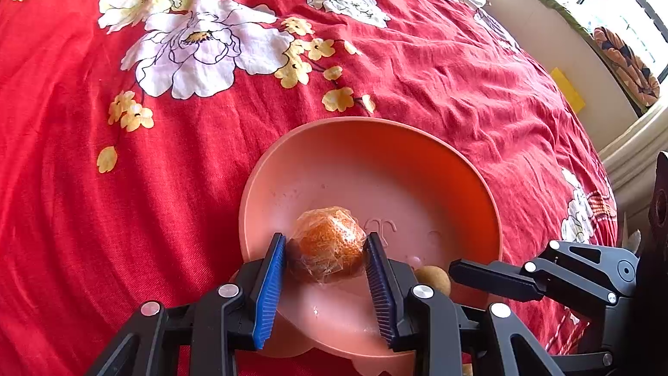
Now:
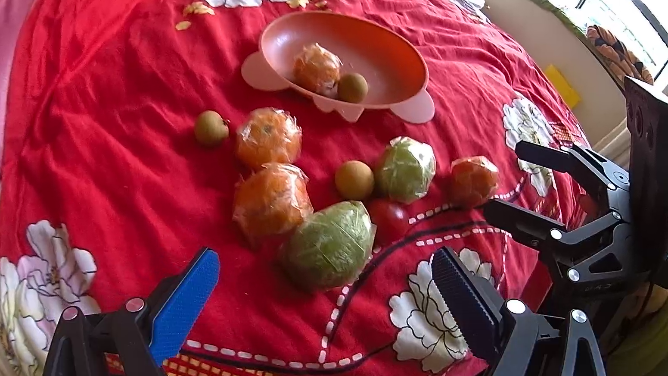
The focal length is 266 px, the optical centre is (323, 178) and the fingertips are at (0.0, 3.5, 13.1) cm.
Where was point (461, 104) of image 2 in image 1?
[526, 255]
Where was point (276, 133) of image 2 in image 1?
out of view
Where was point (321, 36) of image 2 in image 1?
[344, 169]
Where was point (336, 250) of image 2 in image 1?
out of view
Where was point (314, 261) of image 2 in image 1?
out of view
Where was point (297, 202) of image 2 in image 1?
out of view
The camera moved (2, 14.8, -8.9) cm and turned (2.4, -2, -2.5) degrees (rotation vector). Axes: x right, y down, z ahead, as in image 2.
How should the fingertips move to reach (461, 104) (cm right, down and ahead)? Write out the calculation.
In image 1: (526, 255)
Lens distortion: too large to triangulate
Depth ≈ 23.6 cm
Right of the camera ≈ 13.9 cm
Down from the camera ≈ -7.5 cm
From the fingertips = (right, down, depth) - fingertips = (13.9, -7.5, 23.6) - (0.0, 3.5, 13.1) = (13.9, -11.0, 10.5) cm
Between the fingers? no
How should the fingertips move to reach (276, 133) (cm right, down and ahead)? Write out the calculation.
In image 1: out of view, so can't triangulate
Depth ≈ 15.2 cm
Right of the camera = (x - centre x) × depth / focal length = (276 - 323) × 15.2 / 266 = -2.7 cm
Down from the camera = (y - centre y) × depth / focal length = (133 - 178) × 15.2 / 266 = -2.6 cm
From the fingertips = (right, down, depth) - fingertips = (-2.7, -2.6, 15.2) - (0.0, 3.5, 13.1) = (-2.7, -6.1, 2.1) cm
Between the fingers? no
